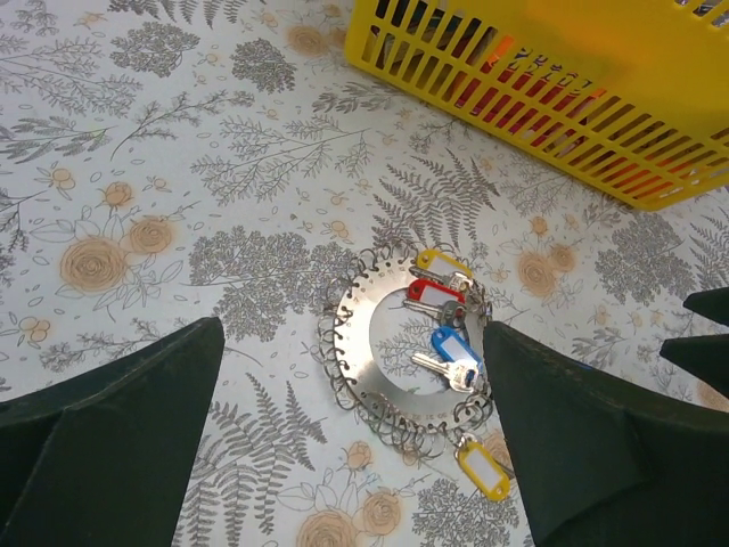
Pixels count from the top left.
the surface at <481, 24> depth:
35.0 centimetres
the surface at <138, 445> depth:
9.5 centimetres
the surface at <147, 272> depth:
30.6 centimetres
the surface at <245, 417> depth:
29.3 centimetres
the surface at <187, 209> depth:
33.1 centimetres
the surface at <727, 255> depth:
52.7 centimetres
